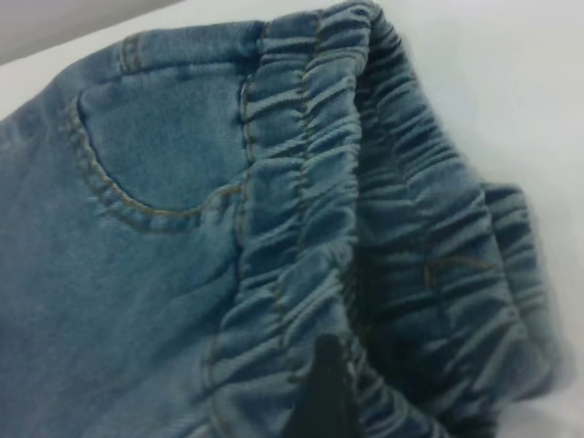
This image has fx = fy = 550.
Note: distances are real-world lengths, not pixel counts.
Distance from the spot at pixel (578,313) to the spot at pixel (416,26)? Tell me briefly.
Roughly 14.3 cm.

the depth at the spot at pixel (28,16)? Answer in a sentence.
The depth is 38.3 cm.

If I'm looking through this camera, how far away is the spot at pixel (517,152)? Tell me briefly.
Maybe 21.2 cm.

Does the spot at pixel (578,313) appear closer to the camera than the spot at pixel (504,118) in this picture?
yep

